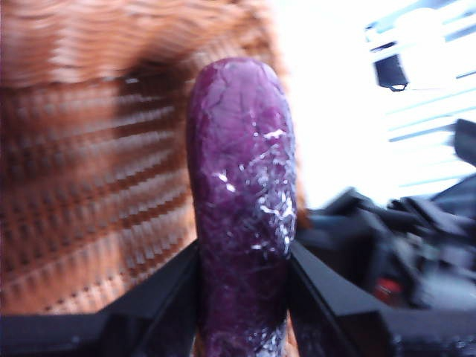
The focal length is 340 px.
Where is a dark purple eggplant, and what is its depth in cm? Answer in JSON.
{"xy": [240, 137], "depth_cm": 9.5}
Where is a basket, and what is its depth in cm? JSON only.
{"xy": [100, 72], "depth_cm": 18.8}
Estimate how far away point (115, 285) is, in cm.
18.8
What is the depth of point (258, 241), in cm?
10.2
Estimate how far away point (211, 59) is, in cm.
21.5
